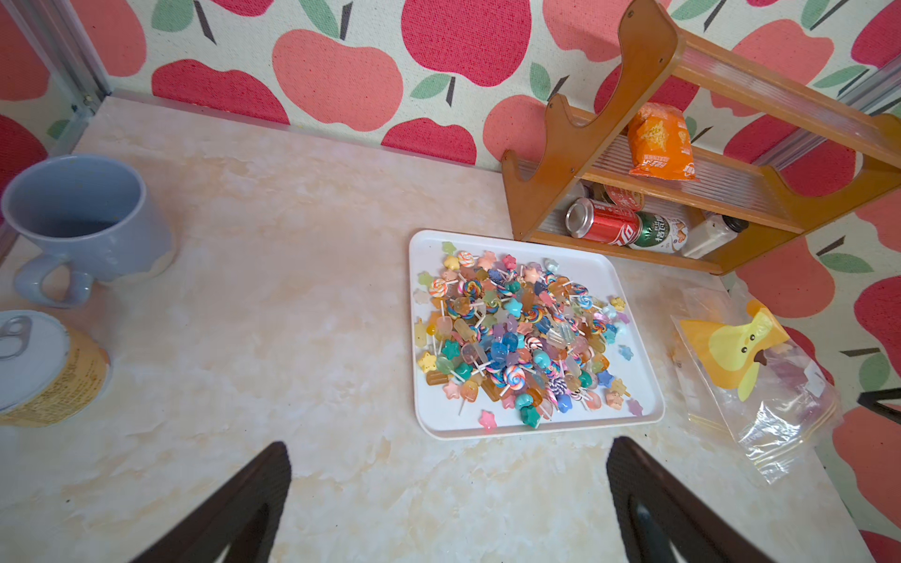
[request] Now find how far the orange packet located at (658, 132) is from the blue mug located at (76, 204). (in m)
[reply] 0.69 m
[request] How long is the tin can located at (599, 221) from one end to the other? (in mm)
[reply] 125 mm
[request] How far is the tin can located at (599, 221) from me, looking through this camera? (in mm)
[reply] 515 mm
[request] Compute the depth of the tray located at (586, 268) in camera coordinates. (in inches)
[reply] 22 in
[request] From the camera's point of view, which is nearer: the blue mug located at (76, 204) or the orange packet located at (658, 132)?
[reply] the blue mug
